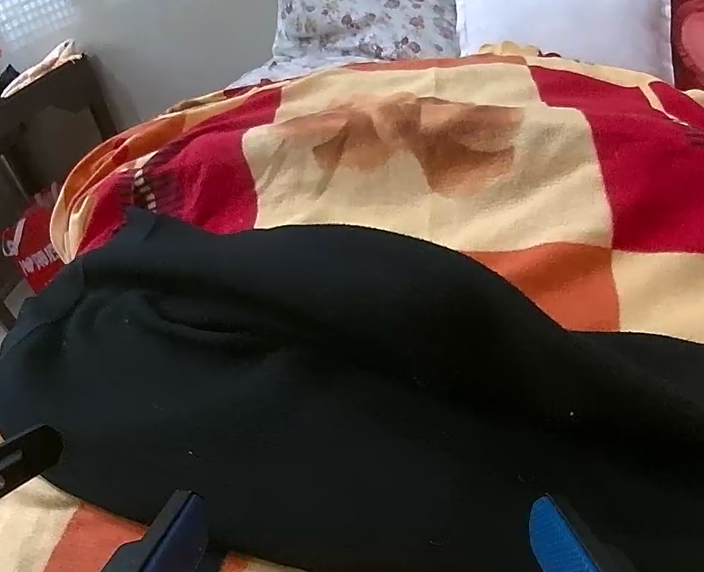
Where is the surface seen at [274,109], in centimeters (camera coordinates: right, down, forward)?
(-6.8, -16.0, 38.0)

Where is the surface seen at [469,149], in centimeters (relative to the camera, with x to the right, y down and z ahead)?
(6.6, -8.1, 24.8)

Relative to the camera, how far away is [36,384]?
8.51 inches

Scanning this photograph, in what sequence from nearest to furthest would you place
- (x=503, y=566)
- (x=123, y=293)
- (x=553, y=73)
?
(x=503, y=566)
(x=123, y=293)
(x=553, y=73)

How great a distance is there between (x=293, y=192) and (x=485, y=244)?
0.131m

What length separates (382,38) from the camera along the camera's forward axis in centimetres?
73.1

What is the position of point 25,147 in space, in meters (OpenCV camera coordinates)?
(-1.247, -0.609, 1.369)

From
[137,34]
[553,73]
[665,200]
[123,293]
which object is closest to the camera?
[665,200]

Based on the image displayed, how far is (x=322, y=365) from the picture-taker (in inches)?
7.09

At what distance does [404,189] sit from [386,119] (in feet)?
0.164

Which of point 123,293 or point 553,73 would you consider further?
point 553,73

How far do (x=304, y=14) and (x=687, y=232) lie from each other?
798 millimetres

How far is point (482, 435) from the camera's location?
0.488ft

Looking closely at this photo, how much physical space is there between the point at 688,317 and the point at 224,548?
0.224 meters

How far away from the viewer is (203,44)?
1.140 metres

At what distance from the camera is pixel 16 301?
1.327 meters

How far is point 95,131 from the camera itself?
1.405m

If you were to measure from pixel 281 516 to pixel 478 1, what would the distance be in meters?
0.743

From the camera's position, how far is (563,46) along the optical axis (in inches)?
21.71

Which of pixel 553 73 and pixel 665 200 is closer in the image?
pixel 665 200

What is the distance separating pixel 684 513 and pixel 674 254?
0.430 feet

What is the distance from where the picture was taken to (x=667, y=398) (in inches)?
4.63

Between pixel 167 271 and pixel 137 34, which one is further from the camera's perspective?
pixel 137 34
